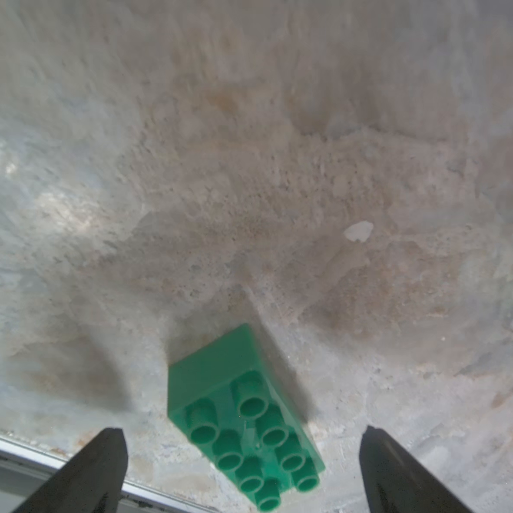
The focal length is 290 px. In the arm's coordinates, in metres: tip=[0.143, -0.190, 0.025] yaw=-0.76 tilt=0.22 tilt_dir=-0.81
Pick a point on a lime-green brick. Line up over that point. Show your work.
Lime-green brick: at (228, 408)
Going straight down, the gripper lands at: (245, 439)
Gap right in the image ~ -0.006 m
Gap up in the image ~ 0.019 m
Image right, in the arm's axes = (cos(yaw), sin(yaw)) = (cos(-0.76), sin(-0.76)) = (0.725, -0.689)
Image up, in the arm's axes = (-sin(yaw), cos(yaw)) = (0.689, 0.725)
Move = gap right * image right + gap up * image up = -0.006 * (0.725, -0.689) + 0.019 * (0.689, 0.725) = (0.009, 0.018) m
New position = tip + move = (0.143, -0.190) + (0.009, 0.018) = (0.152, -0.172) m
Distance to move = sqrt(0.009**2 + 0.018**2) = 0.02012 m
Lined up before moving (within 0.02 m)? 0.02012 >= 0.02, so no
